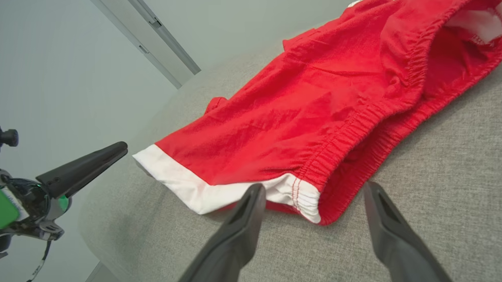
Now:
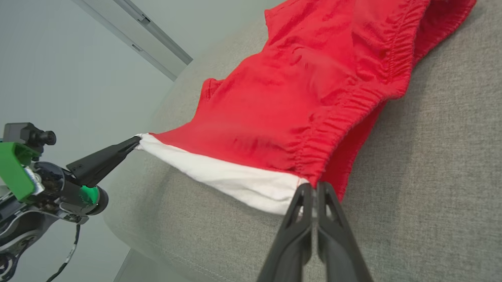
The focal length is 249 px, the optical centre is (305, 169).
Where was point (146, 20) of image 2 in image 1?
[158, 23]
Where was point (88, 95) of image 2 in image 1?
[85, 91]
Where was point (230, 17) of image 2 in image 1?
[243, 33]
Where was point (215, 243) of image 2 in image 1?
out of view
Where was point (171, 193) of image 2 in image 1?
[156, 217]
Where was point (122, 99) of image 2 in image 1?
[120, 99]
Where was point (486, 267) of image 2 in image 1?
out of view
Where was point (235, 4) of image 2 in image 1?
[250, 21]
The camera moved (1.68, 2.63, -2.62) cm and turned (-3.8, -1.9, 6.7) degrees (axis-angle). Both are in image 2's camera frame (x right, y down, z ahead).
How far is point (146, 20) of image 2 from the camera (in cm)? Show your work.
Match in image 1: (158, 23)
Lens distortion: small
Corrected for the turn = (158, 23) rotated by (3.8, 1.9, -6.7) degrees = (146, 22)
Parallax in y = 22 - 20 = 2 px, too small to triangulate
Estimated depth ~ 88.5 cm
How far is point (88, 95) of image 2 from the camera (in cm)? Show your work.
Match in image 1: (85, 91)
Lens distortion: too large to triangulate
Estimated depth ~ 77.1 cm
